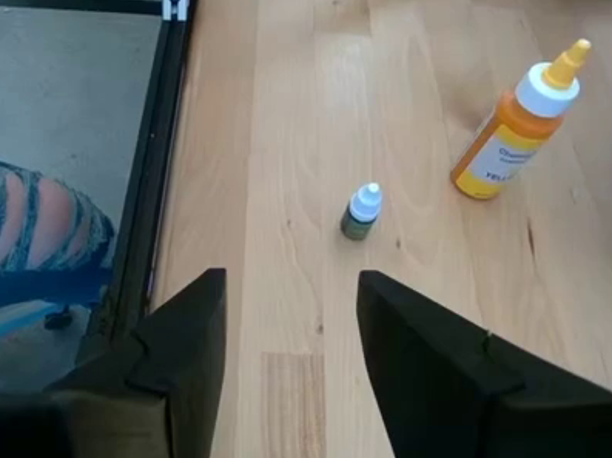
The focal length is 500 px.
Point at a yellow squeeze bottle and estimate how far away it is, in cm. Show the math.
Pixel: (512, 127)
Endpoints: (464, 195), (587, 40)
Size in the image = √((587 − 464)² + (195 − 40)²) = 198 px
Real size ≈ 11.8 cm
Distance = focal length × real size / size in the image = 500 × 11.8 / 198 = 29.8 cm
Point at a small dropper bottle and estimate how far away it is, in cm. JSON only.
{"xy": [359, 210], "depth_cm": 29.0}
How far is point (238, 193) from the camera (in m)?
0.33
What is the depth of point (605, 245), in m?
0.32
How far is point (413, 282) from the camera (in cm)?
30.3
